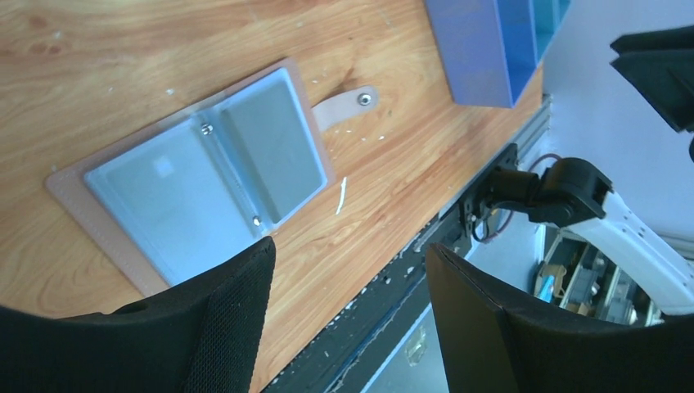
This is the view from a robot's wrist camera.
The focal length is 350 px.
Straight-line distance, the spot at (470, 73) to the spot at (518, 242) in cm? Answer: 50 cm
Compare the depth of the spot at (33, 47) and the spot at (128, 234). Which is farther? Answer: The spot at (128, 234)
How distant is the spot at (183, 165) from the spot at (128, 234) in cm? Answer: 5 cm
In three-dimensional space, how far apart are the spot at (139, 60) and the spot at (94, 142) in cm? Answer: 5 cm
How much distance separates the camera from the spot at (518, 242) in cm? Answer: 76 cm
